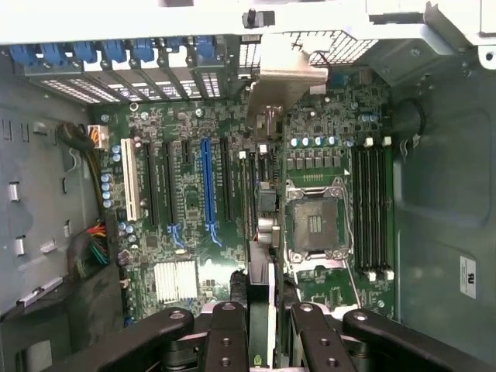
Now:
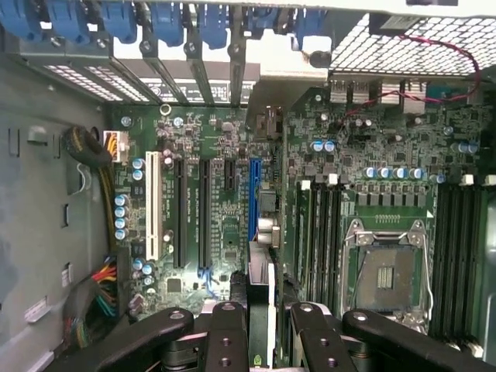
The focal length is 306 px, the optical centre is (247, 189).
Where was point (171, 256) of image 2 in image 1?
[147, 218]
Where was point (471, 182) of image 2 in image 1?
[371, 143]
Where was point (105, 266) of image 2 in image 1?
[96, 225]
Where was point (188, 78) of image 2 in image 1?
[142, 82]
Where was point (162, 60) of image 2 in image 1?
[116, 71]
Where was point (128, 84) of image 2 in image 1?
[100, 90]
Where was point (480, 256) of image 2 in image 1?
[389, 201]
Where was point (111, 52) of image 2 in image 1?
[83, 68]
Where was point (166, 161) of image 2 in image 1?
[136, 145]
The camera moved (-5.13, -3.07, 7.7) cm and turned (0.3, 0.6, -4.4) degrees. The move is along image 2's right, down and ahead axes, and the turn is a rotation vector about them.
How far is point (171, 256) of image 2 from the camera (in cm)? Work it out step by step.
In image 1: (147, 218)
Lens distortion: small
Without the rotation = (147, 218) rotated by (-0.3, -0.6, 4.4) degrees = (141, 212)
Shift in y = 212 − 256 = -44 px
Pixels from centre = 212 − 189 = 23 px
Depth = (focal length × move down − pixels from centre × move ahead) ÷ shift = (306 × (-3.07) − 23 × 7.7) ÷ (-44) = (-939.42 − 177.1) ÷ (-44) = -1116.52 ÷ (-44) = 25.4 cm
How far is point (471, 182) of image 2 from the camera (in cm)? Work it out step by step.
In image 1: (371, 143)
Lens distortion: small
Without the rotation = (371, 143) rotated by (-0.3, -0.6, 4.4) degrees = (370, 154)
Shift in x = 370 − 471 = -101 px
Pixels from centre = 370 − 247 = 123 px
Depth = (focal length × move right − pixels from centre × move ahead) ÷ shift = (306 × (-5.13) − 123 × 7.7) ÷ (-101) = (-1569.78 − 947.1) ÷ (-101) = -2516.88 ÷ (-101) = 24.9 cm
